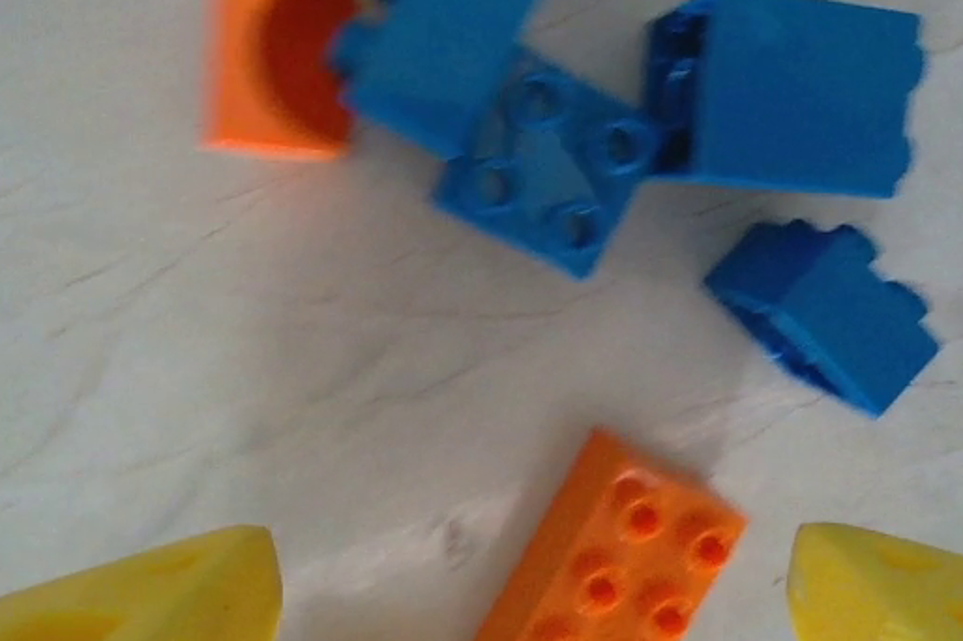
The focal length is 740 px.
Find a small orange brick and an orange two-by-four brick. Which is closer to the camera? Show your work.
Small orange brick: pixel (276, 40), depth: about 10.9 cm
Orange two-by-four brick: pixel (604, 593), depth: about 14.1 cm
Comparison: 10.9 < 14.1
Closer to the camera: small orange brick
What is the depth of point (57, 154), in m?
0.13
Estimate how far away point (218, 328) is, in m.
0.14
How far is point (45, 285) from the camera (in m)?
0.13
